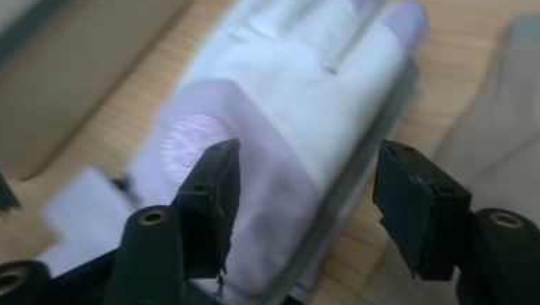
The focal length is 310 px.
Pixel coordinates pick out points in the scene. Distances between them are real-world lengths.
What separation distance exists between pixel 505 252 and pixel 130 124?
0.846 feet

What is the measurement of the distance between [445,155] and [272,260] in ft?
0.363

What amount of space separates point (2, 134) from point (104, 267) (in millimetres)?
231

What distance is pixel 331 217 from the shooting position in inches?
5.78

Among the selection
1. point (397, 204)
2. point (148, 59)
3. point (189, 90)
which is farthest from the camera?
point (148, 59)

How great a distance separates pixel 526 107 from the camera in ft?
0.475

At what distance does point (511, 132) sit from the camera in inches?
5.65

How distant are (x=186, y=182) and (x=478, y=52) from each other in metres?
0.194

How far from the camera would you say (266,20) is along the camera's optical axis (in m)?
0.138

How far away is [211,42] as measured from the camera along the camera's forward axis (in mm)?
150

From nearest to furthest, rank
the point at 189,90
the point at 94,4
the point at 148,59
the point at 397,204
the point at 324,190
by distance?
the point at 397,204, the point at 324,190, the point at 189,90, the point at 94,4, the point at 148,59

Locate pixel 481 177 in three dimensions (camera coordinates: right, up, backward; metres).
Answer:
(0.096, -0.012, -0.136)

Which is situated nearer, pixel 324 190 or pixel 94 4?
pixel 324 190

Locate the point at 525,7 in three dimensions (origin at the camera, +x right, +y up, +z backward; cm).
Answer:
(16.0, 9.1, -18.5)

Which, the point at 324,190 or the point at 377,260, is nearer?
the point at 324,190

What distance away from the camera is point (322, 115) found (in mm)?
115

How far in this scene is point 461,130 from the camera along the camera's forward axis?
160 millimetres

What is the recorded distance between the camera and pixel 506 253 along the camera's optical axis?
5.5 centimetres

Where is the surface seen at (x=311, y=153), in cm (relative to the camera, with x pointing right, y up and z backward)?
(1.5, -0.1, -11.2)

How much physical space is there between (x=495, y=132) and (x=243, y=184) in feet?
0.434

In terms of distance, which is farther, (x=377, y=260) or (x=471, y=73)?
(x=471, y=73)

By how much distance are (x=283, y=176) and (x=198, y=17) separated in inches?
9.65

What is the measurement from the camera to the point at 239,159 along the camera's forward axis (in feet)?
0.342
